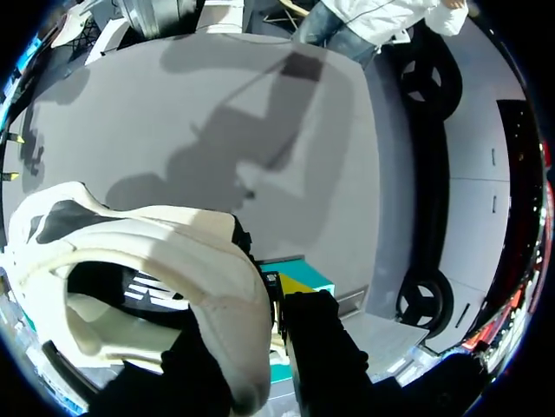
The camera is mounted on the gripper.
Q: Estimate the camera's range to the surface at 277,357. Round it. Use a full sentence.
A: The z-distance from the camera to the surface at 277,357 is 0.33 metres.
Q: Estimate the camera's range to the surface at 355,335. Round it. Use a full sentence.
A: The z-distance from the camera to the surface at 355,335 is 0.36 metres.
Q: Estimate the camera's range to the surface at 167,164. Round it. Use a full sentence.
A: The z-distance from the camera to the surface at 167,164 is 0.33 metres.
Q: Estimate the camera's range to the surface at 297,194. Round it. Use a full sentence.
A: The z-distance from the camera to the surface at 297,194 is 0.42 metres.
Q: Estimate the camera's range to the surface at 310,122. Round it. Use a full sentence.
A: The z-distance from the camera to the surface at 310,122 is 0.41 metres.
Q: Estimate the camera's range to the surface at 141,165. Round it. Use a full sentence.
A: The z-distance from the camera to the surface at 141,165 is 0.31 metres.
